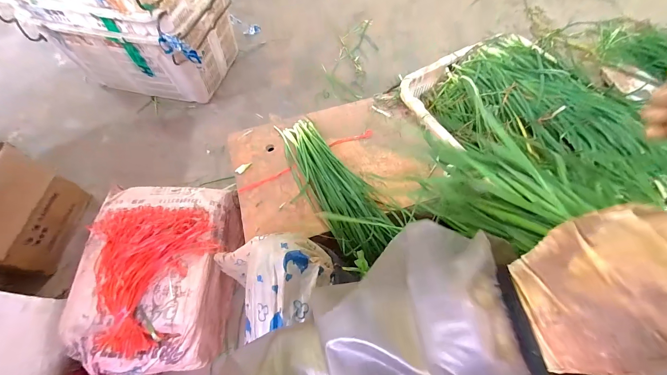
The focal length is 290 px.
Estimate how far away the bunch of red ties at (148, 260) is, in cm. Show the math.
Edges: (145, 205), (145, 351)
Real size ≈ 38.8 cm
Size in pixels = 351 - 205 = 146 px
Distance = focal length × real size / size in pixels = 290 × 38.8 / 146 = 77.1 cm
